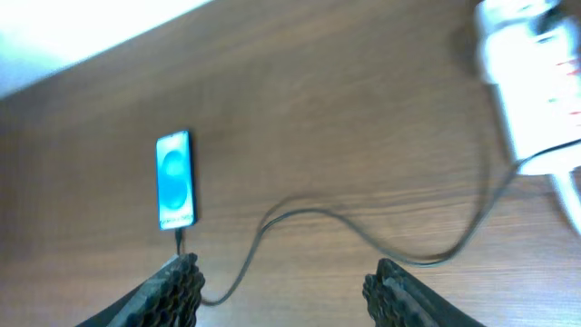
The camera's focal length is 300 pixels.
In the gripper's forward direction, the gap from the tips to the phone located at (176, 194) measures 34.6 centimeters.
Lining my fingers up with the phone located at (176, 194) takes a sideways move of 18.6 centimeters to the left.
